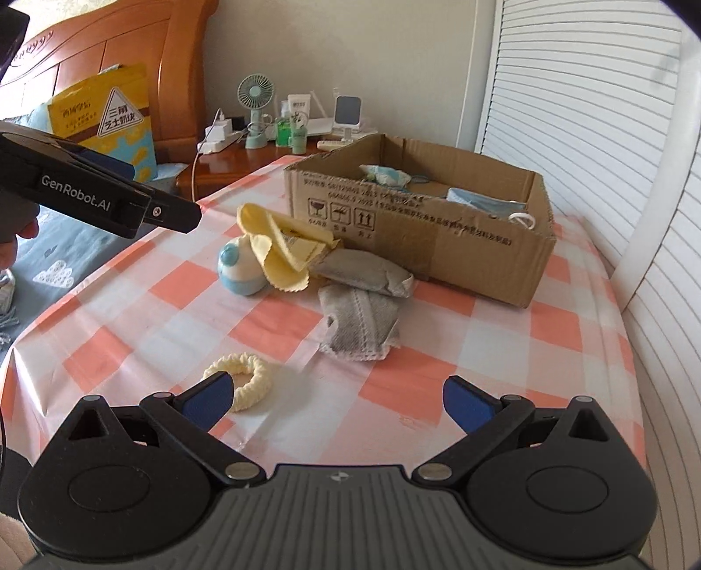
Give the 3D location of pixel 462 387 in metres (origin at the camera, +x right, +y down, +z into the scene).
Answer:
(0.047, 0.033, 0.115)

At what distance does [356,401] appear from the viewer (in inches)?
7.99

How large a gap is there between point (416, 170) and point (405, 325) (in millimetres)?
318

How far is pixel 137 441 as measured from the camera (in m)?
0.074

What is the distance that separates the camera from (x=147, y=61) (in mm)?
634

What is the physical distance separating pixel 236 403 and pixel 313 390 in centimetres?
5.1

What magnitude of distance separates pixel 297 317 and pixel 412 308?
3.80 inches

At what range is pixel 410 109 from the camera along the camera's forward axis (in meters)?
0.899

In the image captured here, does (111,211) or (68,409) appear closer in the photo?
(111,211)

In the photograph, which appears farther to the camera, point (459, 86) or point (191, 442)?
point (459, 86)

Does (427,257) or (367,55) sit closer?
(427,257)

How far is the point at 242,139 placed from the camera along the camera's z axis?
85.7 cm

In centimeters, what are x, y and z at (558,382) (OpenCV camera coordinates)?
(17.1, 6.3, 20.7)

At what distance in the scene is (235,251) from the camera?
0.245 metres

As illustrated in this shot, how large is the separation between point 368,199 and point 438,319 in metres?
0.118

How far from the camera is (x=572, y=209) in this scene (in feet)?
1.550

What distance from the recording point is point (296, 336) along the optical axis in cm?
24.4

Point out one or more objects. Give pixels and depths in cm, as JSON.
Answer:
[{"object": "pale yellow cloth", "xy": [281, 250], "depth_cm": 23.6}, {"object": "tablecloth", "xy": [504, 342], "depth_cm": 24.2}, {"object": "cream scrunchie", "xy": [253, 384], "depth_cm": 19.5}, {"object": "plain brown cardboard box", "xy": [438, 237], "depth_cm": 26.4}]
